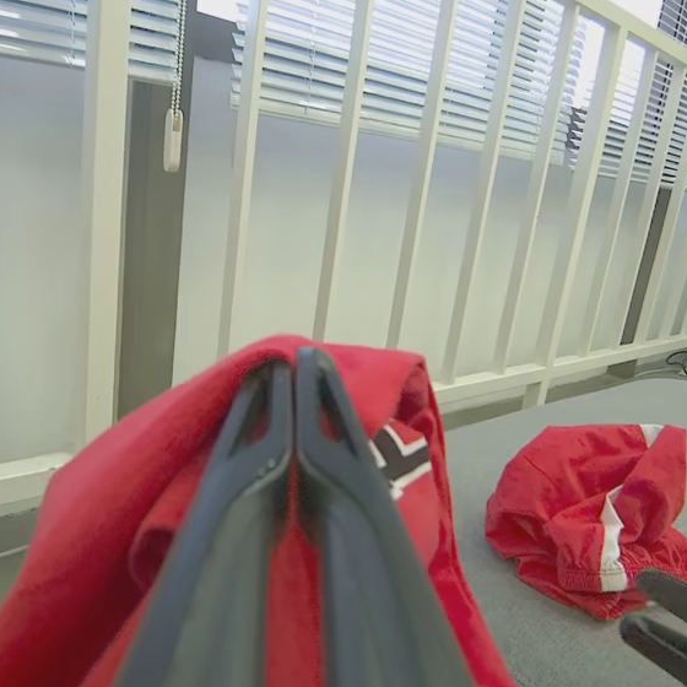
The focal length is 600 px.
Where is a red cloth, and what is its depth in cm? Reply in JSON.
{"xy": [590, 493], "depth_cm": 49.8}
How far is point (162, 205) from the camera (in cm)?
94.2
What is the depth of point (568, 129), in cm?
139.2
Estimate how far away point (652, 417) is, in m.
0.852
